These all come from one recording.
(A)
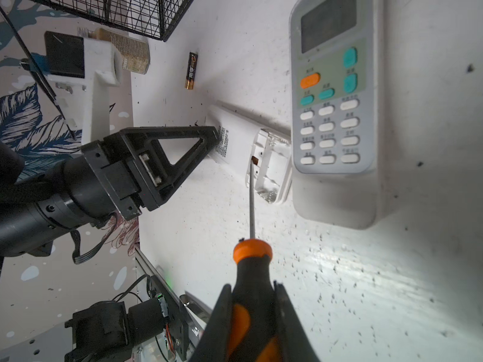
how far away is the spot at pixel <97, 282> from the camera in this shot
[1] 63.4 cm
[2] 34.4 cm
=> 1
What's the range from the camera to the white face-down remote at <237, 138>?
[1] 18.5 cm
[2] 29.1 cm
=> 1
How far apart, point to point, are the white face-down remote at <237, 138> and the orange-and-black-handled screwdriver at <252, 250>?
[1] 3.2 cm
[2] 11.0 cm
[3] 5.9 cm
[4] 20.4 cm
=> 2
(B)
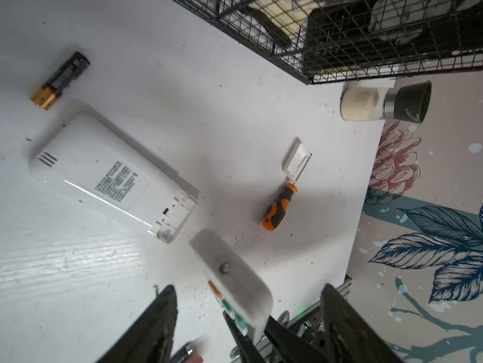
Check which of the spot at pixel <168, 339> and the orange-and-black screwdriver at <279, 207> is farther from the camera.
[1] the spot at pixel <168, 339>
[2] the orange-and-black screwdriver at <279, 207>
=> 2
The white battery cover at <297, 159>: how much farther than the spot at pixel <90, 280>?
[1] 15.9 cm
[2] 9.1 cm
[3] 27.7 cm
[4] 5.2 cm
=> 1
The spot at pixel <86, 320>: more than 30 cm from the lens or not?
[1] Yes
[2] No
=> 2
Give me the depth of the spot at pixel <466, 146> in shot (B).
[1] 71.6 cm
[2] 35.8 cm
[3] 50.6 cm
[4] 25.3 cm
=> 3
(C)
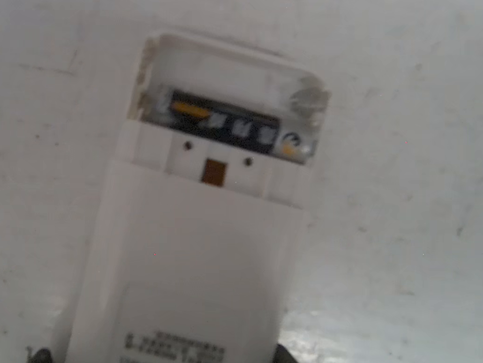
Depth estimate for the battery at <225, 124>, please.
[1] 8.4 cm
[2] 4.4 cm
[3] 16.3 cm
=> 1
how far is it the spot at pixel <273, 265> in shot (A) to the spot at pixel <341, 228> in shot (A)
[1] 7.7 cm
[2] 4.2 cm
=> 1
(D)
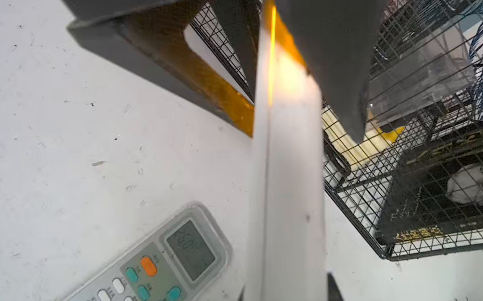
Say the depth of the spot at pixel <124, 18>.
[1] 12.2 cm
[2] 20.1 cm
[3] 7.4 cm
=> 3
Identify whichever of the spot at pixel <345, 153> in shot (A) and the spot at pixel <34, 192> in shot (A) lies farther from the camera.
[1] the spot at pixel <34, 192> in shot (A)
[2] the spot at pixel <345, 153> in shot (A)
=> 1
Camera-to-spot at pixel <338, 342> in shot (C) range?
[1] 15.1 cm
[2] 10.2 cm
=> 2
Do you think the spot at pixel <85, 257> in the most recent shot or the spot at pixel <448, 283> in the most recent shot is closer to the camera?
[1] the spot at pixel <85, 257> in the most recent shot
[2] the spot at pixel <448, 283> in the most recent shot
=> 1
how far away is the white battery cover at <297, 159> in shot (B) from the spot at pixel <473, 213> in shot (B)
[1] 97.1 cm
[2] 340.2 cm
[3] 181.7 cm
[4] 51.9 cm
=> 4
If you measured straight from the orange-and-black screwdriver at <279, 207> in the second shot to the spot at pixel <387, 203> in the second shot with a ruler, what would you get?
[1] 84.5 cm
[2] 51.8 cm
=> 2
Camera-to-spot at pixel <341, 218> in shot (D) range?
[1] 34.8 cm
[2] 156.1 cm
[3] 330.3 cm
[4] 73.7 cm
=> 1
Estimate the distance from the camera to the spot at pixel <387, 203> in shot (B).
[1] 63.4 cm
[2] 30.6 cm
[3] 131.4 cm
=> 1
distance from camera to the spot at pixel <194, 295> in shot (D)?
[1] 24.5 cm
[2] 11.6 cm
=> 1
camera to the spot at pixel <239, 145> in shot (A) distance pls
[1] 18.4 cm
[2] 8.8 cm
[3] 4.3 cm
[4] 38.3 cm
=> 1
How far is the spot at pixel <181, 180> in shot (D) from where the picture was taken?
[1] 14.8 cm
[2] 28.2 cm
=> 2
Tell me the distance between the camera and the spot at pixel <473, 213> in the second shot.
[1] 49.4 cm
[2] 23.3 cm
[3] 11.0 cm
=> 1
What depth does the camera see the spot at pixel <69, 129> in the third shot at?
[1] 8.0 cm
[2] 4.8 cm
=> 1
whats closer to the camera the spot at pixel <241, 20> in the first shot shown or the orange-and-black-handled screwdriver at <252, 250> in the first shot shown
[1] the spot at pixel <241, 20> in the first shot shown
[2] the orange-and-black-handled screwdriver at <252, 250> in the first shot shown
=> 2
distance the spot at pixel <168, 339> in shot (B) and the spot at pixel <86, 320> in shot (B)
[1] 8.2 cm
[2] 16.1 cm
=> 2
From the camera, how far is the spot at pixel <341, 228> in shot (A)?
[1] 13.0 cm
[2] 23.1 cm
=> 1
